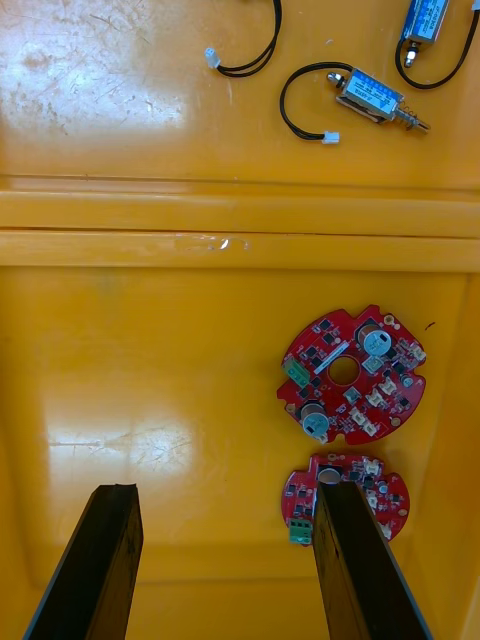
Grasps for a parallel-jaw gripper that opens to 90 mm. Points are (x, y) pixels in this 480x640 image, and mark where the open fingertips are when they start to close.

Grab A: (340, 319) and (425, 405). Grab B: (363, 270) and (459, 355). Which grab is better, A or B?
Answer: A

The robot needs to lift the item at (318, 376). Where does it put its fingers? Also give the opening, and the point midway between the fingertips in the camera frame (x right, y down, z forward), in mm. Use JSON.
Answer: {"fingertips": [[268, 386], [370, 450]], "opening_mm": 89, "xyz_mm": [61, 73, 263]}

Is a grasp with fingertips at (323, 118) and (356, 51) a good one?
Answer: Yes

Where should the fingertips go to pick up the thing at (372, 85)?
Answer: [[358, 138], [392, 70]]

